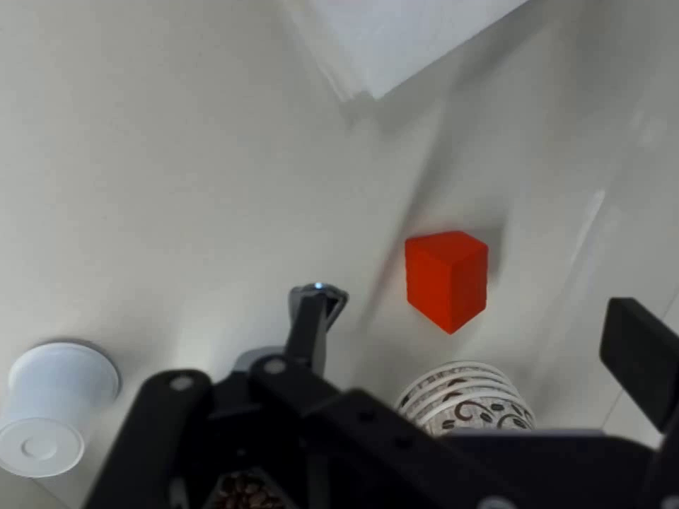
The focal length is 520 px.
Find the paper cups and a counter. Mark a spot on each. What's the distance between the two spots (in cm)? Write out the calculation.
Paper cups: at (467, 399), depth ≈ 30.1 cm
Counter: at (158, 176), depth ≈ 24.1 cm
Gap in the image plane ≈ 19.6 cm
Depth gap = 30.1 − 24.1 = 6.0 cm
Straight-line distance = √(gap in the image plane² + depth gap²) = √(19.6² + 6.0²) = 20.5 cm
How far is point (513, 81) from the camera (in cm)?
26.0
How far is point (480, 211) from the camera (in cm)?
28.7
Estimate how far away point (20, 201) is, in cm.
23.2
